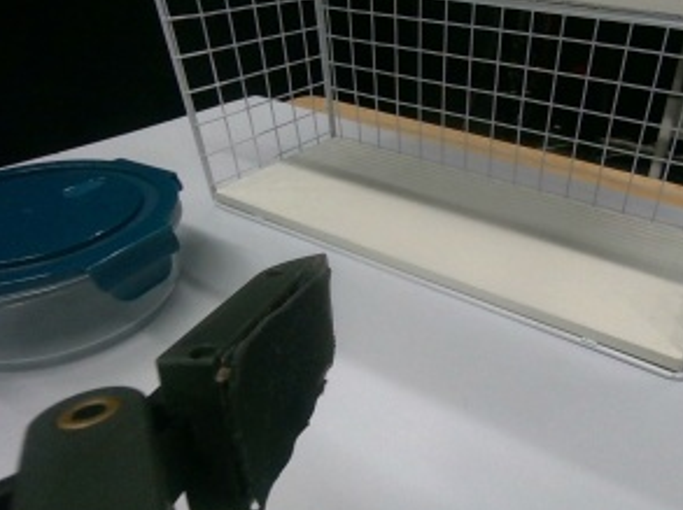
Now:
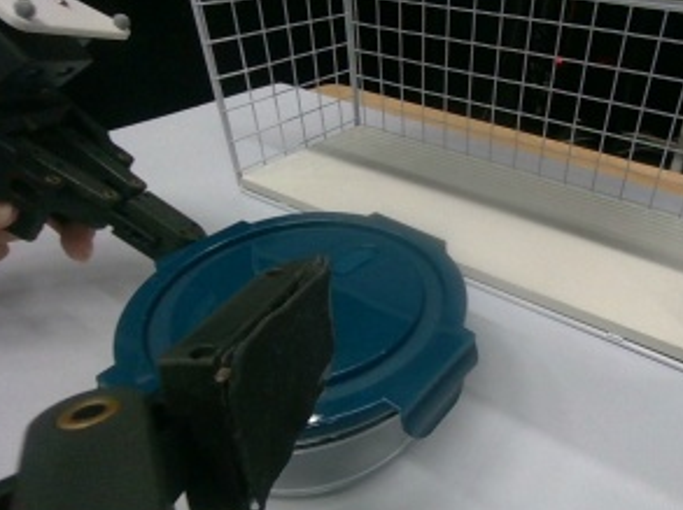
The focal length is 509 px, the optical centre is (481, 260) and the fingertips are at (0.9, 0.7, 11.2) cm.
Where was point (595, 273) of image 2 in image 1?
[569, 279]
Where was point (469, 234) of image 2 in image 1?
[445, 243]
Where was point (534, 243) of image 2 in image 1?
[509, 250]
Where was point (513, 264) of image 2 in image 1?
[488, 272]
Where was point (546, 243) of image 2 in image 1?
[521, 250]
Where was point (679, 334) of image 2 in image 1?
[652, 337]
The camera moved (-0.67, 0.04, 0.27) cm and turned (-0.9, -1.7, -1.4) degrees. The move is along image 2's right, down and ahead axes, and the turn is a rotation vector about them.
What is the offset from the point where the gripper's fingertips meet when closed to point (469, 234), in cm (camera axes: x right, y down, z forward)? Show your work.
Same point in image 1: (445, 243)
Lens distortion: small
Corrected for the turn = (445, 243) rotated by (0.9, 1.7, 1.4) degrees = (461, 234)
Disparity in x = 461 - 469 = -8 px, too small to triangulate
Estimated depth ≈ 37.9 cm
Right of the camera = (x - centre x) × depth / focal length = (469 - 481) × 37.9 / 509 = -0.9 cm
Down from the camera = (y - centre y) × depth / focal length = (234 - 260) × 37.9 / 509 = -1.9 cm
Offset = (right, down, depth) - fingertips = (-0.9, -1.9, 37.9) - (0.9, 0.7, 11.2) = (-1.8, -2.6, 26.7) cm
Is that point where the fingertips would close? no
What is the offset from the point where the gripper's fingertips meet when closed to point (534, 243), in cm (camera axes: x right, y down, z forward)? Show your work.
Same point in image 1: (509, 250)
Lens distortion: small
Corrected for the turn = (509, 250) rotated by (0.9, 1.7, 1.4) degrees = (525, 243)
Disparity in x = 525 - 534 = -9 px, too small to triangulate
Estimated depth ≈ 37.3 cm
Right of the camera = (x - centre x) × depth / focal length = (534 - 481) × 37.3 / 509 = 3.9 cm
Down from the camera = (y - centre y) × depth / focal length = (243 - 260) × 37.3 / 509 = -1.2 cm
Offset = (right, down, depth) - fingertips = (3.9, -1.2, 37.3) - (0.9, 0.7, 11.2) = (3.0, -1.9, 26.1) cm
Is that point where the fingertips would close? no
